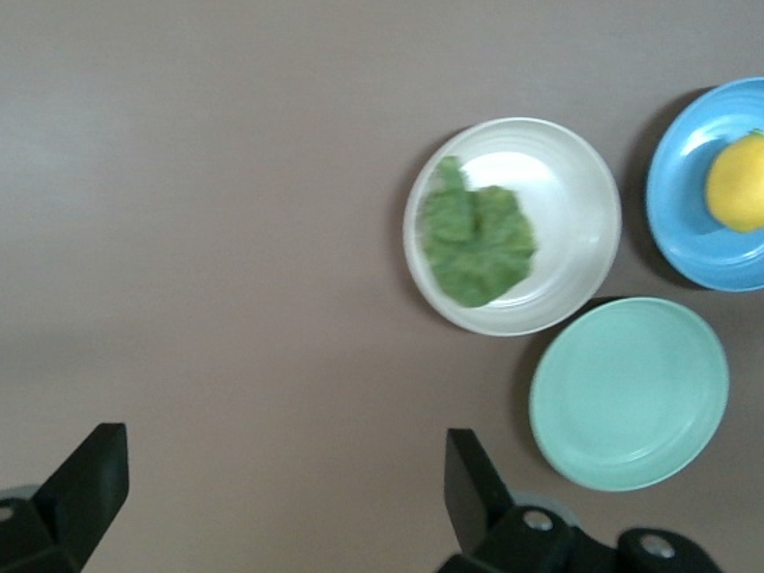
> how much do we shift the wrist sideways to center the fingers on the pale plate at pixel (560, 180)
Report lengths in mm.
231 millimetres right.
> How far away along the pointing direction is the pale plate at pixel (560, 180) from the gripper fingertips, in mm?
That'd be 344 millimetres.
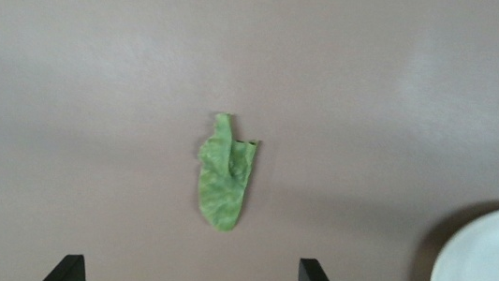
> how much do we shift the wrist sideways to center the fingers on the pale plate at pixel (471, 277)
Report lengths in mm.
301 millimetres right.
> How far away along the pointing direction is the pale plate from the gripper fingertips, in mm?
That'd be 236 millimetres.
